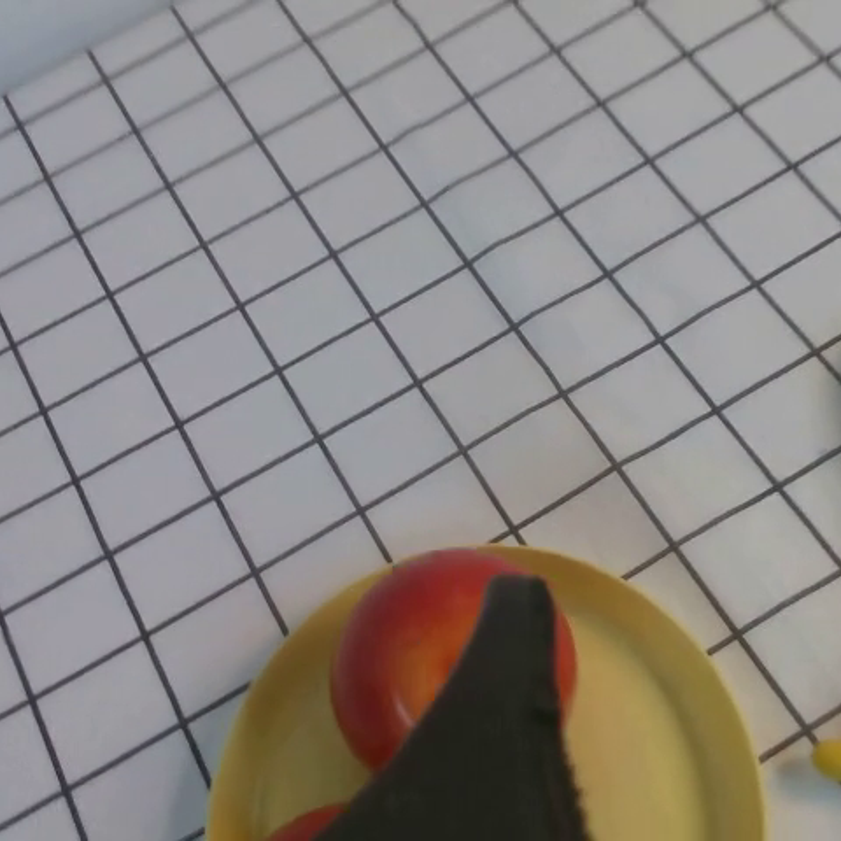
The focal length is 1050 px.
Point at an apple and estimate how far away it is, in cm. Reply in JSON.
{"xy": [414, 633], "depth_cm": 32.8}
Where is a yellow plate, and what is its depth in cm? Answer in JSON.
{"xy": [668, 738], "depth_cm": 38.0}
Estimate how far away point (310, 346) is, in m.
0.480
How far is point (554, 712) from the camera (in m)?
0.098
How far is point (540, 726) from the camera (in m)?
0.089
